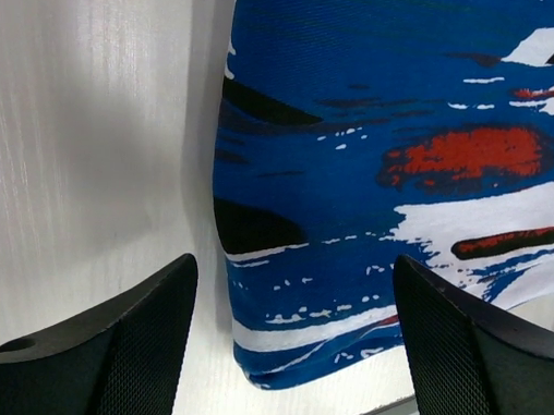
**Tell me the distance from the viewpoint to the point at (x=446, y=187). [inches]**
8 in

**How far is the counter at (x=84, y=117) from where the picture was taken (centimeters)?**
14 cm

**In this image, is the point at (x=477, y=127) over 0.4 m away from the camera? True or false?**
false

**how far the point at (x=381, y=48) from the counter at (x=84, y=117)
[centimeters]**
10 cm

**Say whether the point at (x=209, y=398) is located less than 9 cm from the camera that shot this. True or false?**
false

